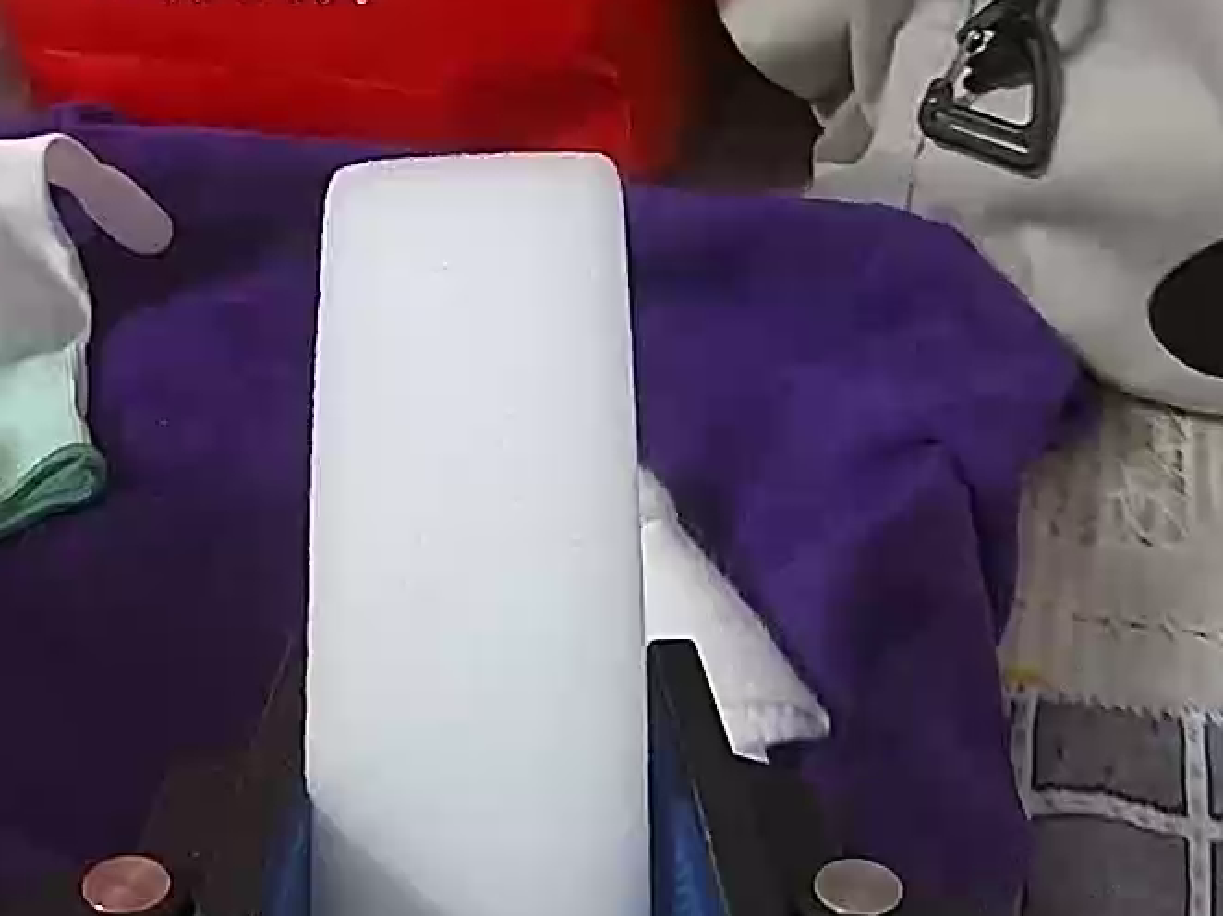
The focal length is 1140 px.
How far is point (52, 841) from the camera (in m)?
0.216
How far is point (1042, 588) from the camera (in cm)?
23.5
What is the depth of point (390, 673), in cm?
10.1
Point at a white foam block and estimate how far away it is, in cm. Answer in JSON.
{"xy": [473, 545], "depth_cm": 10.4}
